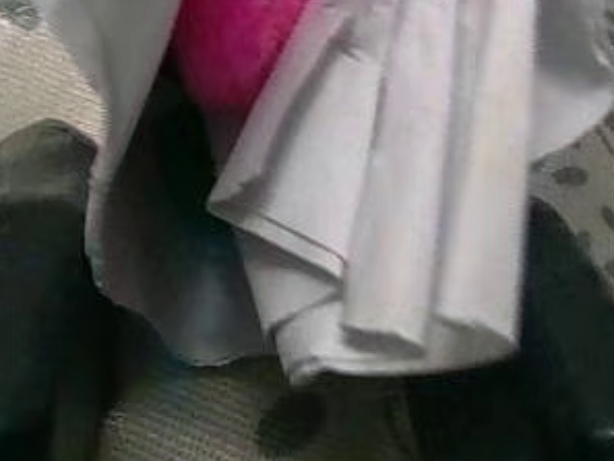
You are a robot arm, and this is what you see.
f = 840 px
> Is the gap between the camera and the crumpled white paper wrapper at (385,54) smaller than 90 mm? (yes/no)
Yes
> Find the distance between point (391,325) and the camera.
Point (391,325) sits about 65 mm away.
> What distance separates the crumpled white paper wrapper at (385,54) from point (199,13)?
Looks like 16 mm.
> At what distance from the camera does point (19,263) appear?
Looks like 68 mm.
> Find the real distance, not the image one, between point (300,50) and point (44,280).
28 mm or so.
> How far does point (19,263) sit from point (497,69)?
42 mm
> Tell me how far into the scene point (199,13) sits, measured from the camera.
Maybe 69 mm.
